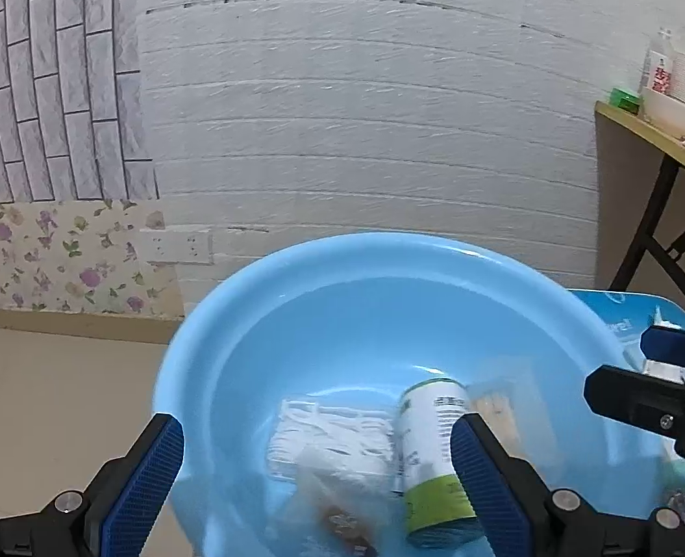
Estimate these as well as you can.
The camera is separated from the spot at 282,17 by 22.9 in.
The distance from the camera to the spot at 347,69 is 25.3 in.
The spot at 274,156 appears at a camera distance of 29.3 in.
Looking at the spot at 435,275 and the spot at 117,156, the camera sits closer to the spot at 435,275.
In camera coordinates, the spot at 224,474 has a depth of 6.3 in.
The spot at 274,156 and the spot at 435,275 are 21.9 in apart.
The spot at 73,448 sits 30.6 in from the camera.
The spot at 117,156 lies at a distance from the spot at 347,69 of about 19.6 in.
